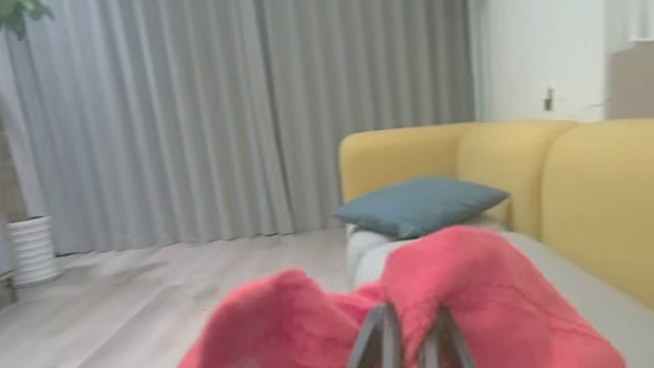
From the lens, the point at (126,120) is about 379.7 centimetres away.
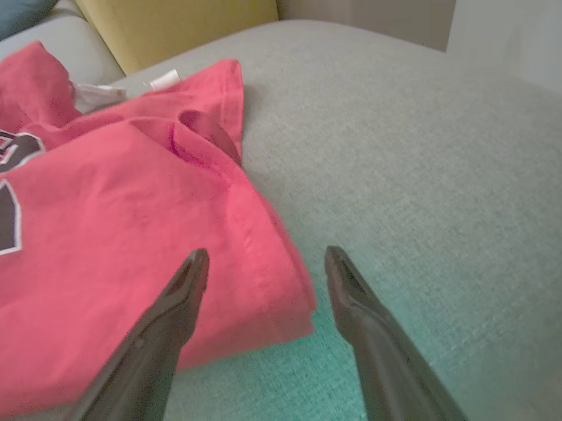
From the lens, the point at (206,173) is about 16.3 centimetres away.
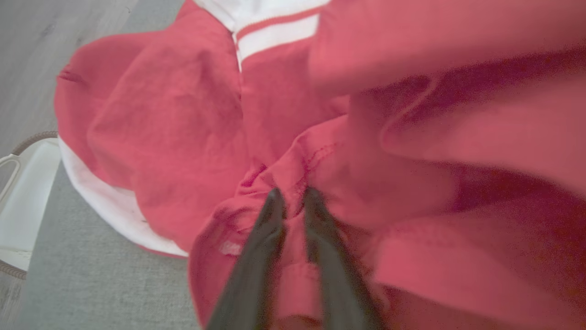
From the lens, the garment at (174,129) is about 10.3 centimetres away.
